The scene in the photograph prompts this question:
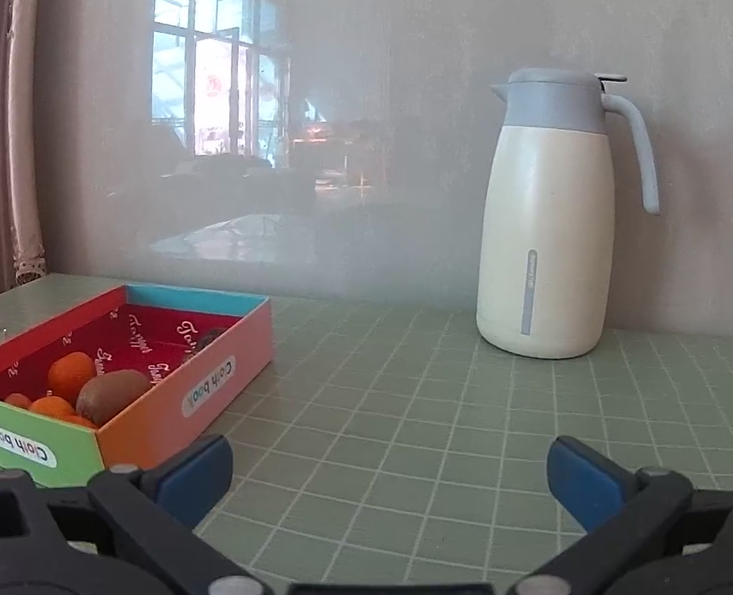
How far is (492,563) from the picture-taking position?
0.23 metres

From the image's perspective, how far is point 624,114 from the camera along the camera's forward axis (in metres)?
0.40

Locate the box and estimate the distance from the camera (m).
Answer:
(180,396), 0.310 m

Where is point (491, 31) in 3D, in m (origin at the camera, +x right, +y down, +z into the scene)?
(0.133, -0.294, 0.508)

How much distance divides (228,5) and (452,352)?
524mm

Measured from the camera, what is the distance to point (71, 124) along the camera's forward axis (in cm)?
73.0

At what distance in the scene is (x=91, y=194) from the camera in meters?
0.75

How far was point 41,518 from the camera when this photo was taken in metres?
0.07

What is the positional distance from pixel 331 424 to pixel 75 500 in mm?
284

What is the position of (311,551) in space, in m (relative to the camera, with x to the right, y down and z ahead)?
(-0.028, 0.125, 0.235)

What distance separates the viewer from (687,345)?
46.8 centimetres

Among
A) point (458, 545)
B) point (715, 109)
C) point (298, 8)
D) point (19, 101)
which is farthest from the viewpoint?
point (19, 101)

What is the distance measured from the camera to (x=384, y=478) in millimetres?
295

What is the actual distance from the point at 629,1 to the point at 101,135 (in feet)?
2.45

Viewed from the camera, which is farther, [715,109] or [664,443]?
[715,109]

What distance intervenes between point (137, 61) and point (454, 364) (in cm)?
62.0

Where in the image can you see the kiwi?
(112, 393)

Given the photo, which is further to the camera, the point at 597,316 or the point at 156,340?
the point at 156,340

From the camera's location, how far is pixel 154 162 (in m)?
0.69
